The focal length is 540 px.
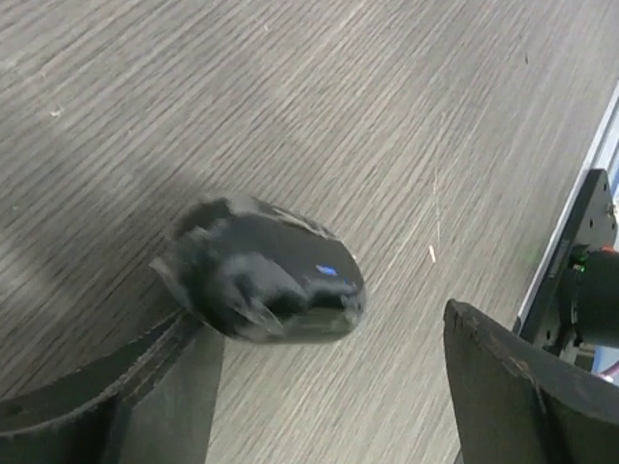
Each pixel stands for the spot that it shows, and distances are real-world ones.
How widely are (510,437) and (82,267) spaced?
99 mm

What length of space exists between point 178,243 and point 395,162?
118mm

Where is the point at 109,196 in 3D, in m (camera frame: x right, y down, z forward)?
(-0.048, -0.008, 0.134)

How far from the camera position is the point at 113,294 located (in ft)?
0.442

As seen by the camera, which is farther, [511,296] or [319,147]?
[511,296]

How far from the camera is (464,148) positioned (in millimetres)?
256

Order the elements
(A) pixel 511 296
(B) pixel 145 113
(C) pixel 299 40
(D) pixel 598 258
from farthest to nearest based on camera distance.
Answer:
(D) pixel 598 258, (A) pixel 511 296, (C) pixel 299 40, (B) pixel 145 113

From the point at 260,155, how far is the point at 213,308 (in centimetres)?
6.5

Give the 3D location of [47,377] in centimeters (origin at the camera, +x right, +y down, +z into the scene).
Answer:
(-5.9, 3.3, 12.4)

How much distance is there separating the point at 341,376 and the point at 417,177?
89 millimetres

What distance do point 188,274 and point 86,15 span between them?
0.213 ft

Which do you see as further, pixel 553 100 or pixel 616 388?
pixel 553 100

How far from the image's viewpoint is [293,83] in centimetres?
17.5

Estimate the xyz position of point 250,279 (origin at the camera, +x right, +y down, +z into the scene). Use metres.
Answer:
(-0.012, 0.010, 0.114)

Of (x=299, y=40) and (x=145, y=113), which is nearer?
(x=145, y=113)

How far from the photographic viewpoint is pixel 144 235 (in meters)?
0.140

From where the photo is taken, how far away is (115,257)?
0.135 m

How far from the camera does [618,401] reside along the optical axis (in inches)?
2.90

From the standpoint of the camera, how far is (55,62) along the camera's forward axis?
0.124 meters

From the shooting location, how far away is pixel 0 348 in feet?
0.386

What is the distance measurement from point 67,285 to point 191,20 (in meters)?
0.076

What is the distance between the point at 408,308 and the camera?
227 millimetres

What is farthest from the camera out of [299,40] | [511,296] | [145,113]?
[511,296]
